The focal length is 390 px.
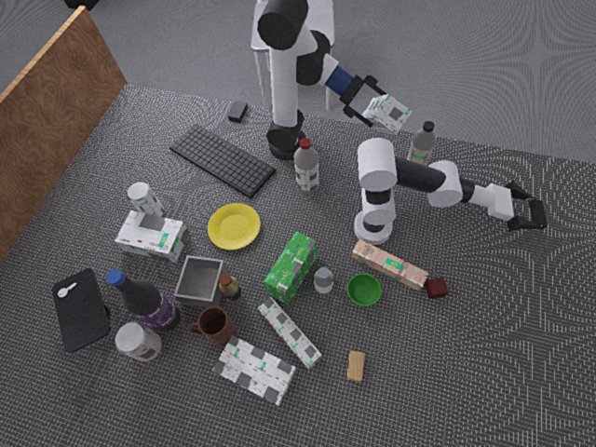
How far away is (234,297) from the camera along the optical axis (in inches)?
39.84

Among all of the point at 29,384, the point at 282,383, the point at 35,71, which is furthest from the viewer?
the point at 35,71

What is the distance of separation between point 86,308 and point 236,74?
6.665 feet

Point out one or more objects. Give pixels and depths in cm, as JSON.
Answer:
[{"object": "bottle", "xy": [323, 281], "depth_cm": 98.1}, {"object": "block", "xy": [436, 288], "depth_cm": 100.2}]

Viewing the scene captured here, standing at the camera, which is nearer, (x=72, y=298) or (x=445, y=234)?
(x=72, y=298)

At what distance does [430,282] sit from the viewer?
1.01m

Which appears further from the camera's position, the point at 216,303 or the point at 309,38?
the point at 216,303

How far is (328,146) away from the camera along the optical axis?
51.05 inches

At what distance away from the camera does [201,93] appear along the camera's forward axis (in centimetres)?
254.4

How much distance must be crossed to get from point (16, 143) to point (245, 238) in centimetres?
71.2

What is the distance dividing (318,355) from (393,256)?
32.8 centimetres

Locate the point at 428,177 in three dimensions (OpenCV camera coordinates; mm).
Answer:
(308, -109, 920)

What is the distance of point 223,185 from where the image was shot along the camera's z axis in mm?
1245

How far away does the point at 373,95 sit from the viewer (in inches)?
96.15

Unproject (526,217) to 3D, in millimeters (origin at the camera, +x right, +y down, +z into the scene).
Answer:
(658, -17, 1125)

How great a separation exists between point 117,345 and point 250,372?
313 millimetres

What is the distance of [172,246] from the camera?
1084 millimetres

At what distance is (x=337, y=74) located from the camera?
101.3 cm
